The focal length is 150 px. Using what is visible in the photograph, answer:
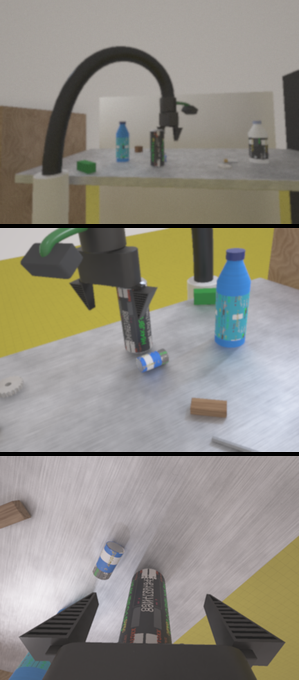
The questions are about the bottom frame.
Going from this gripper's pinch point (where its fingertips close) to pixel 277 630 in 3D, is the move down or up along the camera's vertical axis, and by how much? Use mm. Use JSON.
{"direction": "down", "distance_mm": 503}

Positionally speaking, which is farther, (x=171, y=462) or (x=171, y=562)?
(x=171, y=562)

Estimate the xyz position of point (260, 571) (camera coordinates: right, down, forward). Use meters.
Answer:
(0.739, 0.023, 0.994)

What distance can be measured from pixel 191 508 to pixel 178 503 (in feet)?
0.058

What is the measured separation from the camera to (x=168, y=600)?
0.259 m

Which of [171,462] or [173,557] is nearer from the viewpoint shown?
[171,462]

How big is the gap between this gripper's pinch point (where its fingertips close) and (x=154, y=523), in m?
0.104

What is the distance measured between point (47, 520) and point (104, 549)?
0.085 meters

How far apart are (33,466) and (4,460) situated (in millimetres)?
30

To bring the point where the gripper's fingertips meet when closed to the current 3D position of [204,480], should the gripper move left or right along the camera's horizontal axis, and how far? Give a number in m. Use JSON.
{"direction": "right", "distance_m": 0.060}

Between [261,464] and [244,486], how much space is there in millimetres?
24

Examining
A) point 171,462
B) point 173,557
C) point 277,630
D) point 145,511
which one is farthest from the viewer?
point 277,630

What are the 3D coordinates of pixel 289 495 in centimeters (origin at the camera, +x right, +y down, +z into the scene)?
(16.3, -8.5, 17.4)

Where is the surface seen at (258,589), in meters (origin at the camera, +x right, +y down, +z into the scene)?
(0.784, 0.152, 1.068)

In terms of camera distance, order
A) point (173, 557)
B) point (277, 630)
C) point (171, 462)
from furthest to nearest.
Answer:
point (277, 630) → point (173, 557) → point (171, 462)

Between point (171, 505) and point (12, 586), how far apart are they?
0.290m

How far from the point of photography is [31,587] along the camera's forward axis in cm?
25.3

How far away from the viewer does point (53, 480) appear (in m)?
0.172

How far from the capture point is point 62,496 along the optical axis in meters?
0.180

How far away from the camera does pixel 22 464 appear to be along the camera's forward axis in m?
0.165

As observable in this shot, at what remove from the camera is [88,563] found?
0.743 ft

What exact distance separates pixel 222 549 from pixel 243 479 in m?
0.085

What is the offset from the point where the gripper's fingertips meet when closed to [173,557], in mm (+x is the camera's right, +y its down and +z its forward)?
(34, -44, 83)

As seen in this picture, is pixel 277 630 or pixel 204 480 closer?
pixel 204 480

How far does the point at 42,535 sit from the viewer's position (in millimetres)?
206

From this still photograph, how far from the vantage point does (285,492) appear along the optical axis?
0.172 meters

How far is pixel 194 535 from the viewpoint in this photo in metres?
0.201
